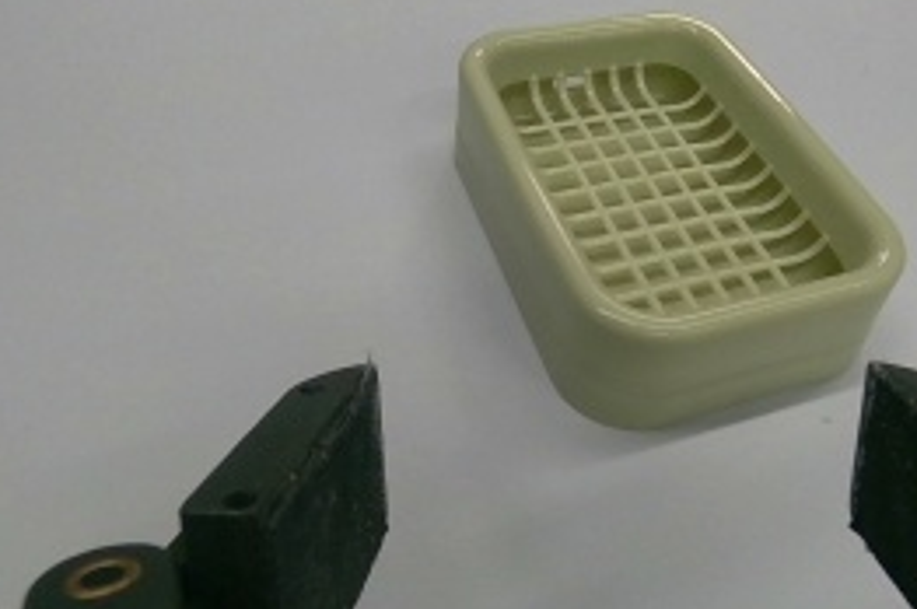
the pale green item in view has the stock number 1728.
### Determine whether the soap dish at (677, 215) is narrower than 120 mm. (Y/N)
Y

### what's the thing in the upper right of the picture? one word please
dish

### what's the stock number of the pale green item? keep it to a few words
stock number 1728

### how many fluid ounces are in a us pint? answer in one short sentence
there are 16 us fluid ounces in a us pint.

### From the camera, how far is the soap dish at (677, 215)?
207 mm

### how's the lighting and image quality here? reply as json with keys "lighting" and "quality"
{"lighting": "dim and fairly even", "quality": "a bit soft and grainy"}

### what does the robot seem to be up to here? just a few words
reaching to grasp the soap dish

